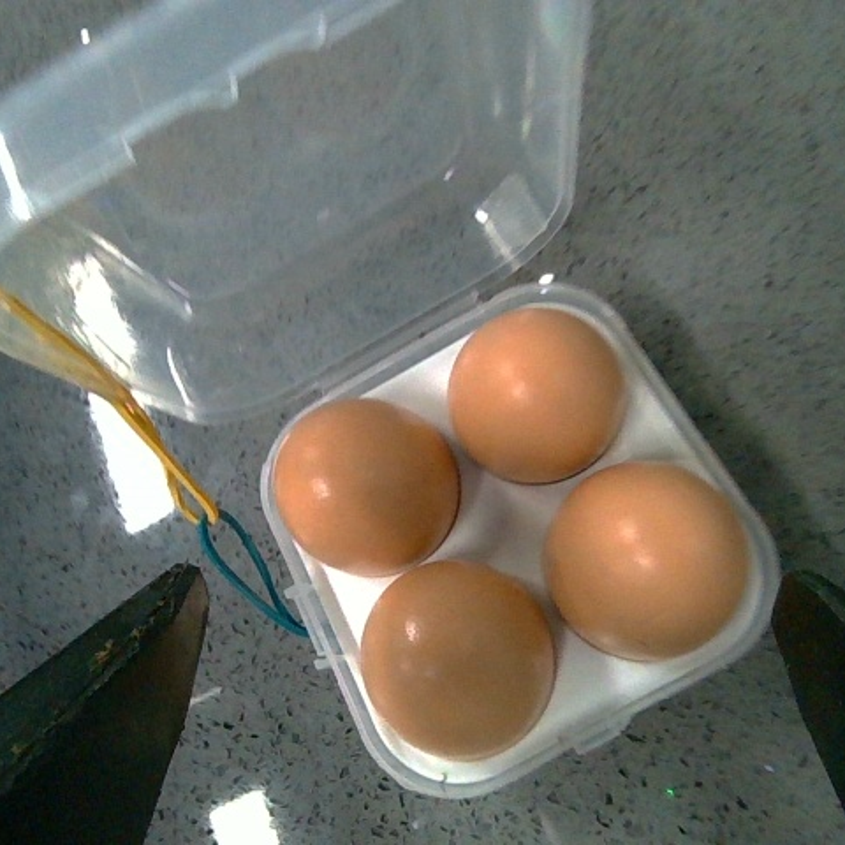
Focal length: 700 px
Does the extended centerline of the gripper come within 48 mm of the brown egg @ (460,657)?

yes

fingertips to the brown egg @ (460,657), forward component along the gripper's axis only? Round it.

about 0.02 m

